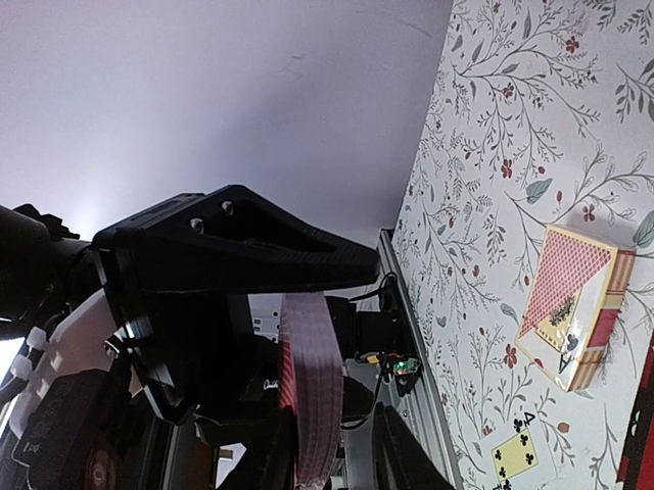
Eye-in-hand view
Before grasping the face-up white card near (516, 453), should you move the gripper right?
Yes.
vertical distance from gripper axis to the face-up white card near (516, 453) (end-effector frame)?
Down 0.153 m.
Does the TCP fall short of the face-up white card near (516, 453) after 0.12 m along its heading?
No.
